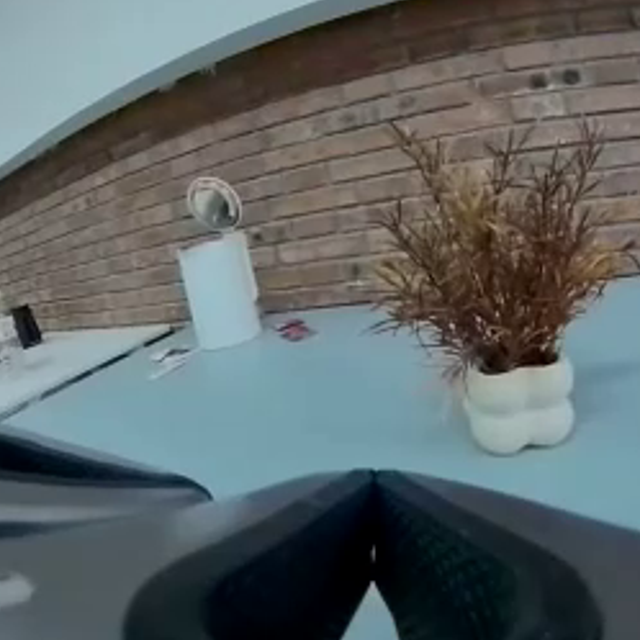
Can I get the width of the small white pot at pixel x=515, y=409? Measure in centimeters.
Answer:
8.6 centimeters
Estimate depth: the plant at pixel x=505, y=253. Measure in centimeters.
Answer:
25.3 centimeters
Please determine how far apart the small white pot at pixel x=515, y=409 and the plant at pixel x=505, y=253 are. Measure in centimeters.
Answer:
13.1 centimeters
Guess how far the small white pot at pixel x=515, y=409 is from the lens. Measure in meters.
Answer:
0.293 meters
